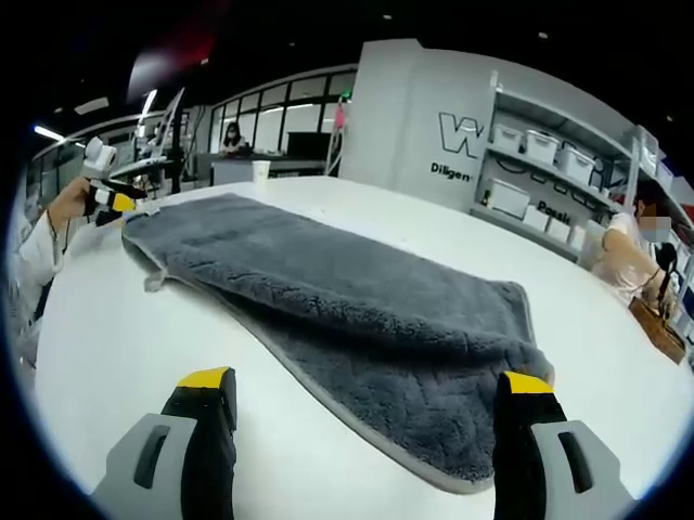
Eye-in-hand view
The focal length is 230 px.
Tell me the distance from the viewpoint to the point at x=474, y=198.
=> I'd say 2.19 m.
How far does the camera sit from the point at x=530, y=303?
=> It's 0.29 m away.
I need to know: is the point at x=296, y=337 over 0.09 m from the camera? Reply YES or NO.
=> YES
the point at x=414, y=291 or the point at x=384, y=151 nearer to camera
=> Should be the point at x=414, y=291.
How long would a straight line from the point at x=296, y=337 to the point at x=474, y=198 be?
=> Straight line: 2.54 m.
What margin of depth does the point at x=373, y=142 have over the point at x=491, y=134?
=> by 0.57 m
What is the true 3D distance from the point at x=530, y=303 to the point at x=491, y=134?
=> It's about 2.46 m.
